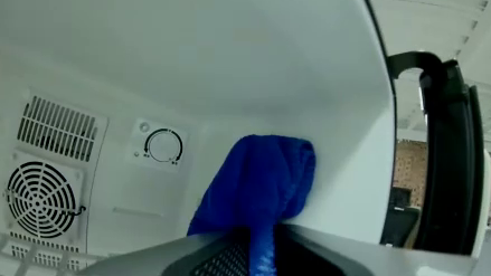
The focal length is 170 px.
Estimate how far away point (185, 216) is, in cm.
19.6
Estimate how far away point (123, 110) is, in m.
0.157
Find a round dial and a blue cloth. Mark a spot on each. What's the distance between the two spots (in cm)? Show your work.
Round dial: pixel (162, 144), depth: about 18.8 cm
Blue cloth: pixel (262, 180), depth: about 10.7 cm
Difference in the image plane: about 11.8 cm
Depth difference = 18.8 - 10.7 = 8.1 cm
Total distance = sqrt(difference in the image plane^2 + depth difference^2) = sqrt(11.8^2 + 8.1^2) = 14.3 cm
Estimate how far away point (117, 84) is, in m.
0.142
